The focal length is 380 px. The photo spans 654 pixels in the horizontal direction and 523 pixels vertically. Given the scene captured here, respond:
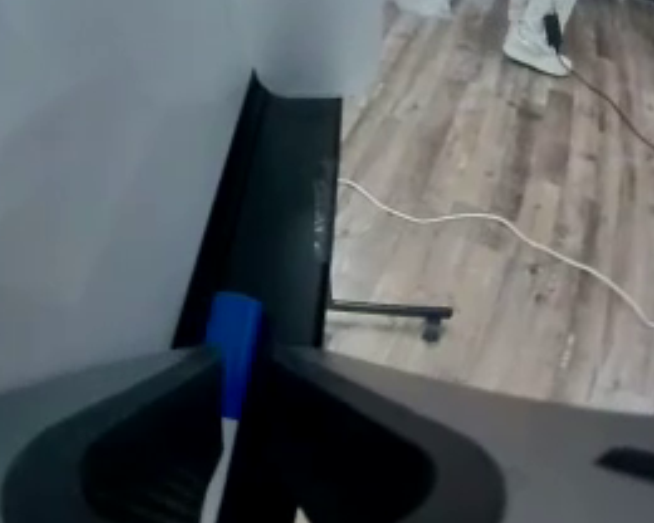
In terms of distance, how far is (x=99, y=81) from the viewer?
7.2 centimetres

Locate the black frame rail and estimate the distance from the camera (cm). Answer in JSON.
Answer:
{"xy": [285, 189], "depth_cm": 15.7}

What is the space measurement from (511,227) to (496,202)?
0.086 meters

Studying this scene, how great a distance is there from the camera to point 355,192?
1.114 m

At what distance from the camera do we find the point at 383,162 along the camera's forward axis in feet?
3.807

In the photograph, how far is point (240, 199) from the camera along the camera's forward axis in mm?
156

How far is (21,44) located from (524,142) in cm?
135.2

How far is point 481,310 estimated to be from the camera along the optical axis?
950 mm

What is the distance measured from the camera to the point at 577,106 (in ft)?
3.984

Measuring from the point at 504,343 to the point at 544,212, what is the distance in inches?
15.75

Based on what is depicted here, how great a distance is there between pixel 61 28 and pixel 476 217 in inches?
43.67

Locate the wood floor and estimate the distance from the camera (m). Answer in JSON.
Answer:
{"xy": [448, 119], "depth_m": 1.216}

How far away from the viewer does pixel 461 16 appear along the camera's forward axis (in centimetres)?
146.1

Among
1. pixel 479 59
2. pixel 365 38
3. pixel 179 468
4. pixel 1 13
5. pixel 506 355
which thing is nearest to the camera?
pixel 1 13

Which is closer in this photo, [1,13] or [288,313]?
[1,13]

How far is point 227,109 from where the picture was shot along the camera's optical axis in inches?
5.98

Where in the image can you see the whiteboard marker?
[232, 338]

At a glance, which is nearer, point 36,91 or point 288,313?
point 36,91

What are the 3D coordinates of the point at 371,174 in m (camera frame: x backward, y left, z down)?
(-1.142, -0.138, -0.256)

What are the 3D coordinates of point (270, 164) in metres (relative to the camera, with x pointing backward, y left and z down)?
(-0.163, 0.024, -0.042)

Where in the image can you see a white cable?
(529, 247)
